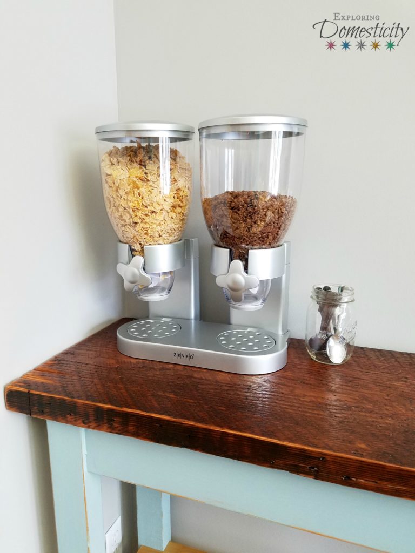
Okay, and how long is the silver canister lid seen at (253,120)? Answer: 15.4 cm
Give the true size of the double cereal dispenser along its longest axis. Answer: 38.3 cm
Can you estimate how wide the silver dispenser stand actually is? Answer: 26.9 cm
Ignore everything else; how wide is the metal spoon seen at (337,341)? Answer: 3.1 cm
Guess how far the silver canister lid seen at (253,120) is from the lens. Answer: 87.1 cm
